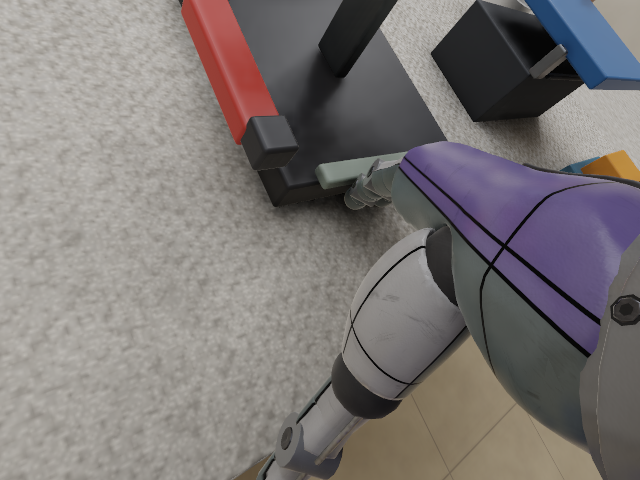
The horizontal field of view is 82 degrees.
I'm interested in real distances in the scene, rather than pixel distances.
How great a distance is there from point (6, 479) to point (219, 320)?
0.085 metres

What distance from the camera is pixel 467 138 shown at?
13.83 inches

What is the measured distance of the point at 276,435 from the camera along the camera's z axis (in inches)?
6.35

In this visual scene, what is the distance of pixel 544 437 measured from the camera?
4.095 feet

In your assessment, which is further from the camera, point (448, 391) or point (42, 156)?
point (448, 391)

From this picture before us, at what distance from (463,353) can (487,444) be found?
0.268 metres

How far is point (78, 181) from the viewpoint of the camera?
16.7 cm

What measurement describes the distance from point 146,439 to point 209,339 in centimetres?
4.3

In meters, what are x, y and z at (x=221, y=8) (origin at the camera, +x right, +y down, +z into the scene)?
(-0.046, -0.108, 0.172)

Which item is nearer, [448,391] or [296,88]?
[296,88]

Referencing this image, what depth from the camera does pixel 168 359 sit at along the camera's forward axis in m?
0.154

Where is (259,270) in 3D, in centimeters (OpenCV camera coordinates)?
(-3.1, 1.6, 19.1)

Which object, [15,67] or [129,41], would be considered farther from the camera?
[129,41]

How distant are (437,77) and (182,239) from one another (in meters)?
0.316

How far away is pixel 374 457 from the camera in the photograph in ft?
3.086

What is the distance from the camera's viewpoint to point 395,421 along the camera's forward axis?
1.011m

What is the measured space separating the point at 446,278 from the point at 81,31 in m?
0.230

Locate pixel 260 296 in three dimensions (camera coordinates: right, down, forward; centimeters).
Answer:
(-3.0, 2.8, 18.5)

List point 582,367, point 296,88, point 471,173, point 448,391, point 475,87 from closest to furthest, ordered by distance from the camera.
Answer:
point 582,367 < point 471,173 < point 296,88 < point 475,87 < point 448,391

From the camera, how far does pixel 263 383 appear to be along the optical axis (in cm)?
16.8

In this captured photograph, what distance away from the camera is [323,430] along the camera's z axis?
4.47 inches

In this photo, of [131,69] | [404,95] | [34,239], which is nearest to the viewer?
[34,239]

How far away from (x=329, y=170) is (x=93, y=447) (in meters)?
0.157
